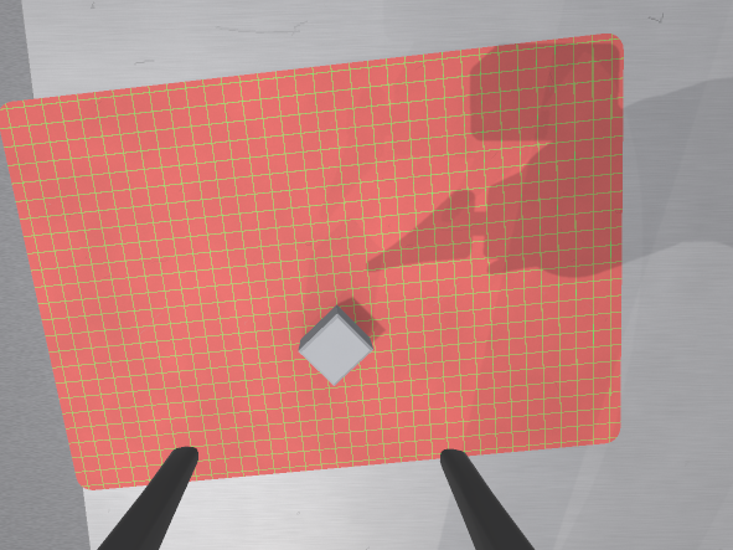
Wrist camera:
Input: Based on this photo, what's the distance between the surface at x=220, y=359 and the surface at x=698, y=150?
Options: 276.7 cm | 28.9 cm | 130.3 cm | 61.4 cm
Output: 28.9 cm
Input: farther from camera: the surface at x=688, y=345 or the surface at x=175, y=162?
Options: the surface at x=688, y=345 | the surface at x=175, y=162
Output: the surface at x=688, y=345
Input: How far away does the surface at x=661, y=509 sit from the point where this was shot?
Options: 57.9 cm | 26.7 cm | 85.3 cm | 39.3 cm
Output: 26.7 cm
